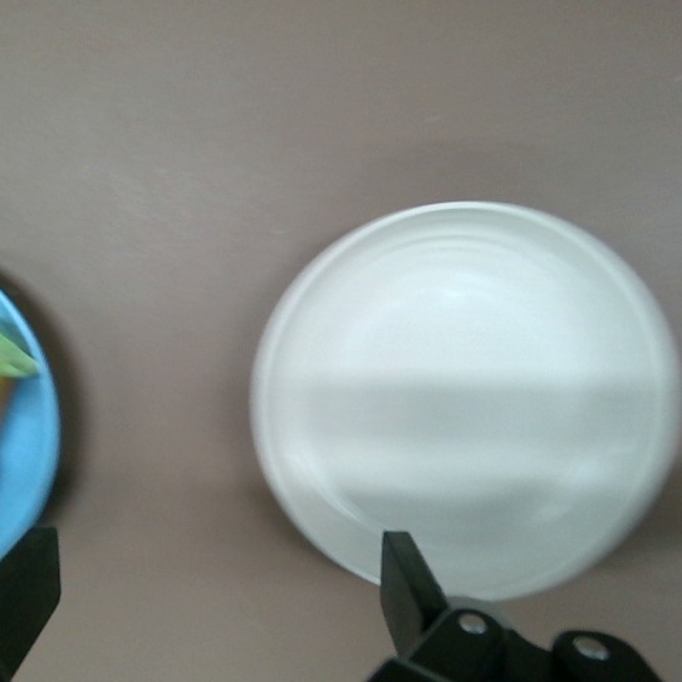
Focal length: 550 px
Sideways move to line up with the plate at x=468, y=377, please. 11.6 cm right
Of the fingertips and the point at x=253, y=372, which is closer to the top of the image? the point at x=253, y=372
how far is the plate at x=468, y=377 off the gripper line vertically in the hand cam 2.9 cm up
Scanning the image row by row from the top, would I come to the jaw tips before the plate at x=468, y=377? no
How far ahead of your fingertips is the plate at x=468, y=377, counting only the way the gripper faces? about 11.7 cm
